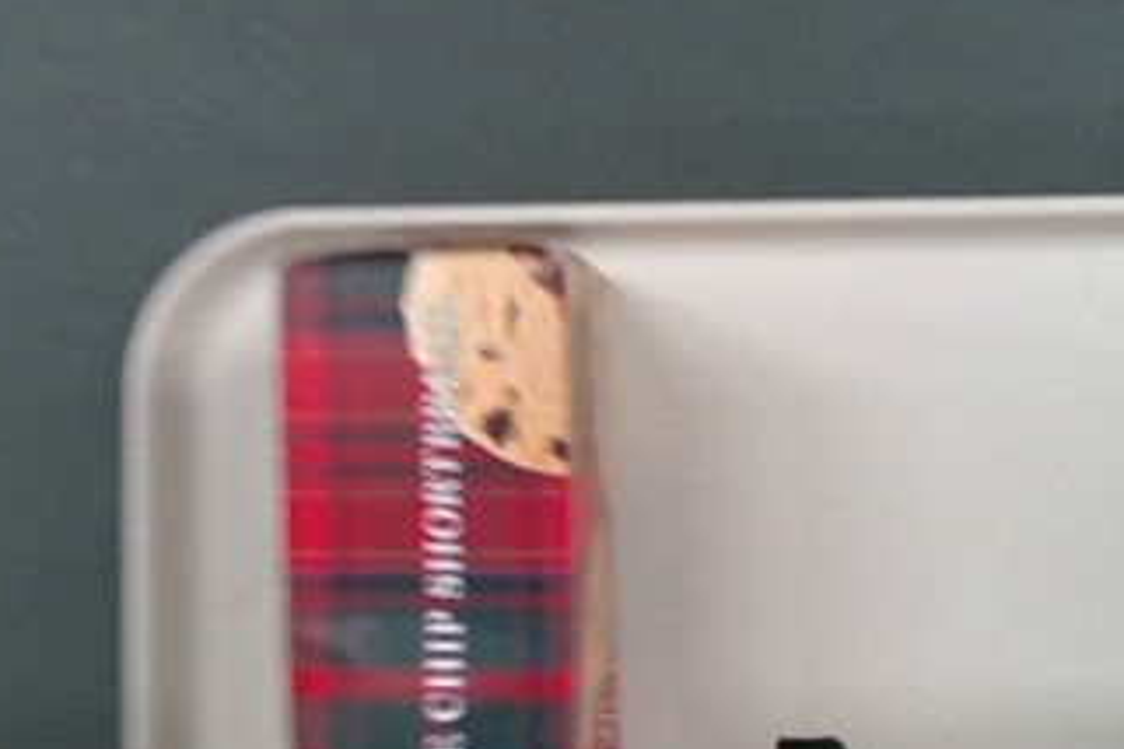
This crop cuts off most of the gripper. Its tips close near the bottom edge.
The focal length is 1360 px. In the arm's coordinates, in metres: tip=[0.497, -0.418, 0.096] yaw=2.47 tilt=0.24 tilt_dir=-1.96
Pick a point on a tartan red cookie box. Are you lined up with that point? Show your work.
Tartan red cookie box: at (442, 680)
Spot straight below the gripper: (368, 747)
Error right in the image ≈ 0.010 m
Error up in the image ≈ 0.009 m
Image right, in the arm's axes = (cos(yaw), sin(yaw)) = (cos(2.47), sin(2.47)) = (-0.783, 0.622)
Image up, in the arm's axes = (-sin(yaw), cos(yaw)) = (-0.622, -0.783)
Move = error right × image right + error up × image up = 0.010 × (-0.783, 0.622) + 0.009 × (-0.622, -0.783) = (-0.013, -0.001) m
Goal = tip + move = (0.497, -0.418) + (-0.013, -0.001) = (0.484, -0.419) m
Length of the move = √((-0.013)² + (-0.001)²) = 0.013 m
Lined up (within 0.02 m)? 0.013 < 0.02, so yes
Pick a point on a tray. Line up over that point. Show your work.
Tray: at (1090, 610)
Spot straight below the gripper: (368, 747)
Error right in the image ≈ 0.119 m
Error up in the image ≈ 0.003 m
Image right, in the arm's axes = (cos(yaw), sin(yaw)) = (cos(2.47), sin(2.47)) = (-0.783, 0.622)
Image up, in the arm's axes = (-sin(yaw), cos(yaw)) = (-0.622, -0.783)
Move = error right × image right + error up × image up = 0.119 × (-0.783, 0.622) + 0.003 × (-0.622, -0.783) = (-0.095, 0.072) m
Goal = tip + move = (0.497, -0.418) + (-0.095, 0.072) = (0.402, -0.346) m
Length of the move = √((-0.095)² + 0.072²) = 0.119 m
Lined up before the move (within 0.02 m)? 0.119 ≥ 0.02, so no
